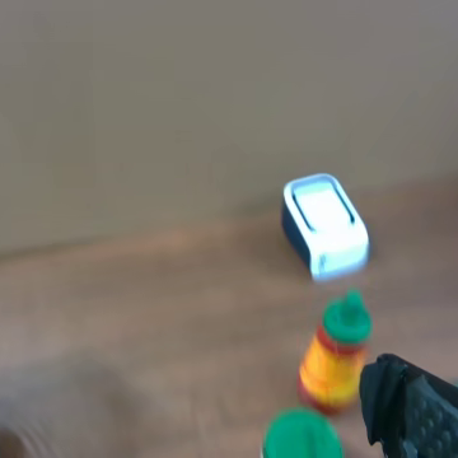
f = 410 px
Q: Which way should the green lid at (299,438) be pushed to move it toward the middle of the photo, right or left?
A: left
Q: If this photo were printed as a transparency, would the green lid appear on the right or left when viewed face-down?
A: left
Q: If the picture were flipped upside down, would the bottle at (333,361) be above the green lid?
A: no
